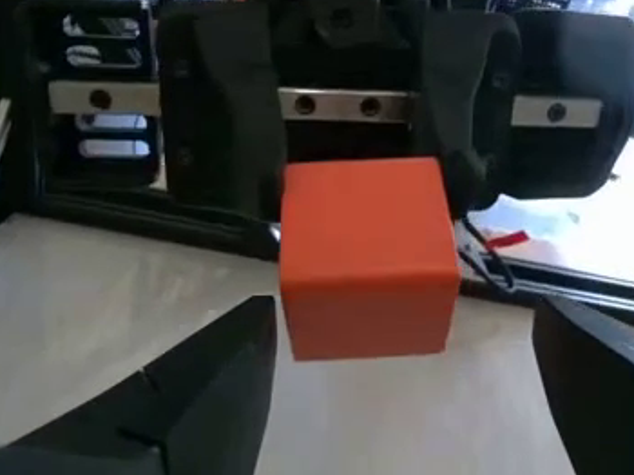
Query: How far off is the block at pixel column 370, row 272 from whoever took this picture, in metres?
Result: 0.097 m
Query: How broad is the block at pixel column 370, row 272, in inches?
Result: 1.1 in
